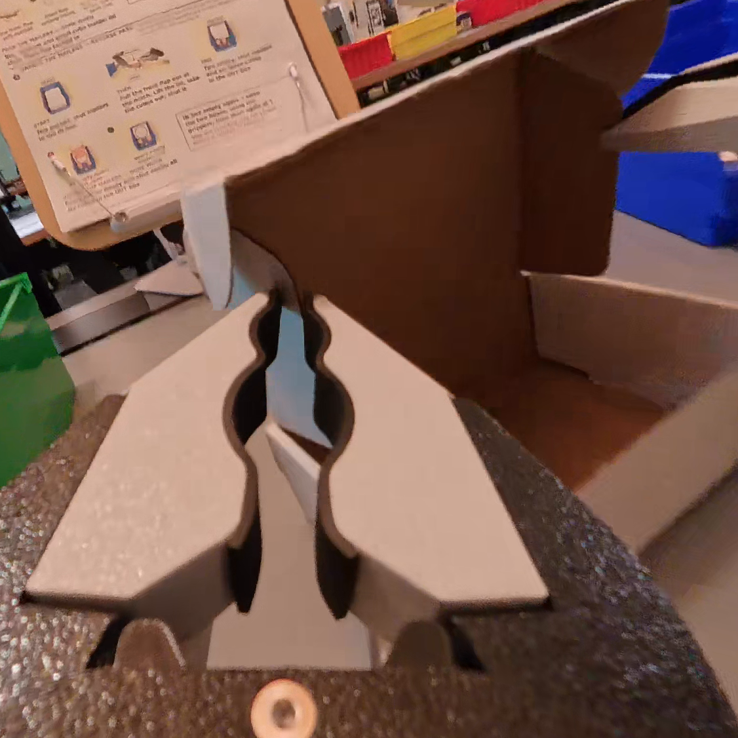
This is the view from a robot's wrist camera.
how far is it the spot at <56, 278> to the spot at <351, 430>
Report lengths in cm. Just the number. 385.9
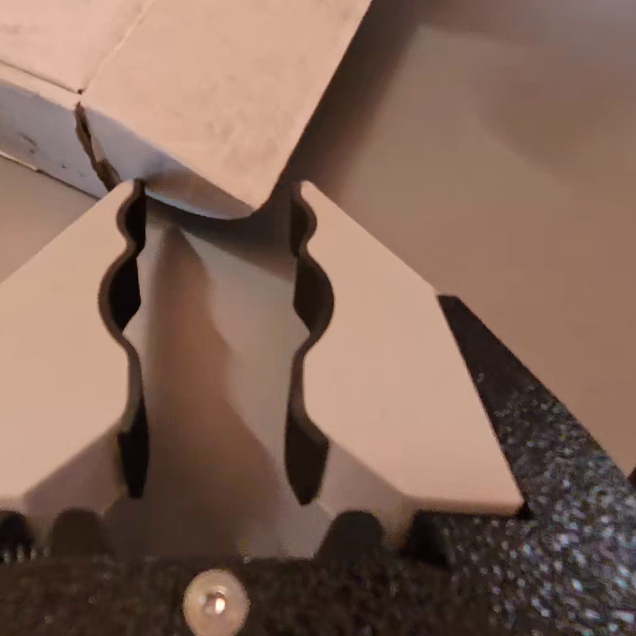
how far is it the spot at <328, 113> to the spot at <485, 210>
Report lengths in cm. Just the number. 6.2
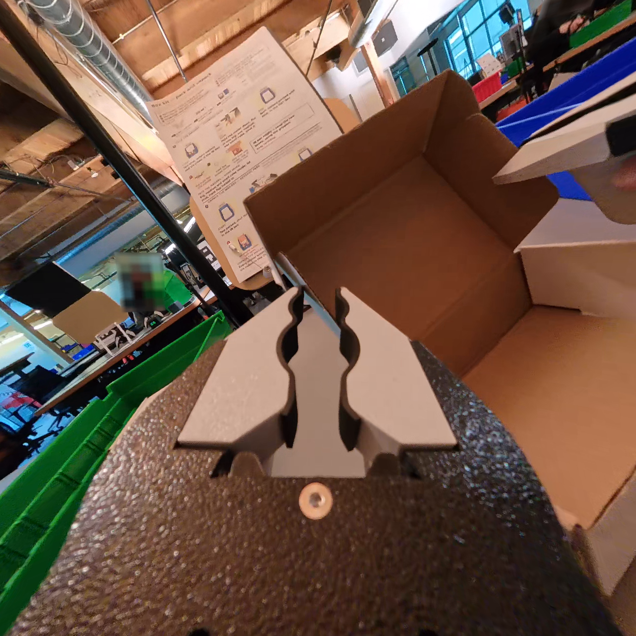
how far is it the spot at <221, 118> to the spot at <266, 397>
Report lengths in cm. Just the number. 62.2
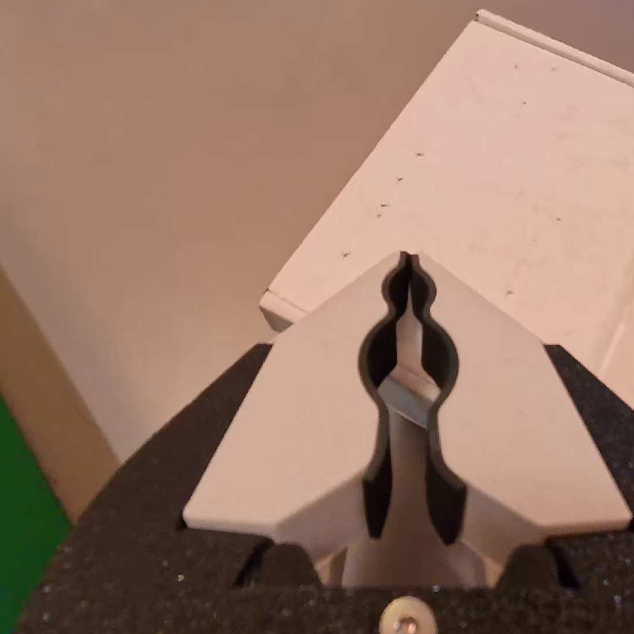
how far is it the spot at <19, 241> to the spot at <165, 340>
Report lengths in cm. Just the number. 8.5
